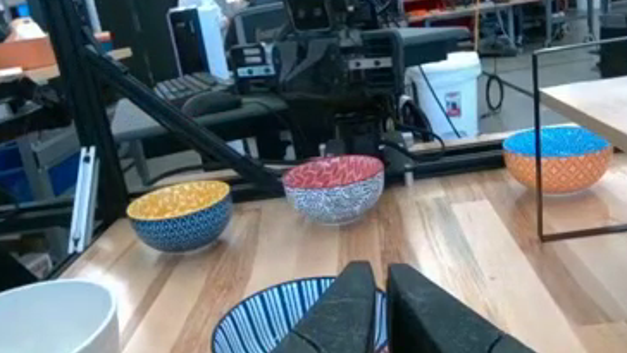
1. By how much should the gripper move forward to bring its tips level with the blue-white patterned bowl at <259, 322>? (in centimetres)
I'd say 23.9 cm.
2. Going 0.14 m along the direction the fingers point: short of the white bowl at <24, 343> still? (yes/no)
Yes.
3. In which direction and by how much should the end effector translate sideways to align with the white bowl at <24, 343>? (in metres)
Looks like 0.234 m to the left.
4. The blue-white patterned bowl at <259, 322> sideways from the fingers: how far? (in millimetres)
About 60 mm to the left.
